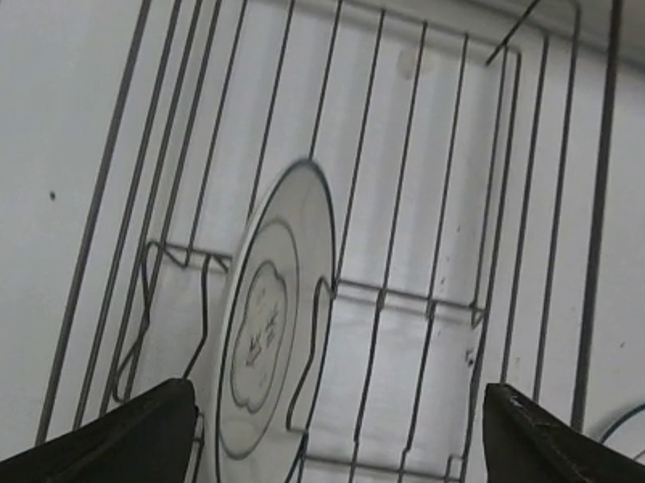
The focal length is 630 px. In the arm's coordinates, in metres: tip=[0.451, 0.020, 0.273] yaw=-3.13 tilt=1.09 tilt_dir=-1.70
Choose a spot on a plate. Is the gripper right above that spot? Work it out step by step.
Plate: at (271, 350)
Going straight down, the gripper lands at: (259, 420)
Error right in the image ≈ 0.004 m
Error up in the image ≈ 0.036 m
Image right, in the arm's axes = (cos(yaw), sin(yaw)) = (cos(-3.13), sin(-3.13)) = (-1.000, -0.012)
Image up, in the arm's axes = (-sin(yaw), cos(yaw)) = (0.012, -1.000)
Move = error right × image right + error up × image up = 0.004 × (-1.000, -0.012) + 0.036 × (0.012, -1.000) = (-0.004, -0.036) m
Target = tip + move = (0.451, 0.020) + (-0.004, -0.036) = (0.447, -0.016) m
Distance to move = √((-0.004)² + (-0.036)²) = 0.036 m
Lined up (within 0.02 m)? 0.036 ≥ 0.02, so no
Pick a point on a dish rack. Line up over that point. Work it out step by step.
Dish rack: at (451, 105)
Going straight down, the gripper lands at: (259, 420)
Error right in the image ≈ 0.135 m
Error up in the image ≈ 0.224 m
Image right, in the arm's axes = (cos(yaw), sin(yaw)) = (cos(-3.13), sin(-3.13)) = (-1.000, -0.012)
Image up, in the arm's axes = (-sin(yaw), cos(yaw)) = (0.012, -1.000)
Move = error right × image right + error up × image up = 0.135 × (-1.000, -0.012) + 0.224 × (0.012, -1.000) = (-0.132, -0.226) m
Target = tip + move = (0.451, 0.020) + (-0.132, -0.226) = (0.319, -0.206) m
Distance to move = √((-0.132)² + (-0.226)²) = 0.262 m
Lined up already (within 0.02 m)? 0.262 ≥ 0.02, so no
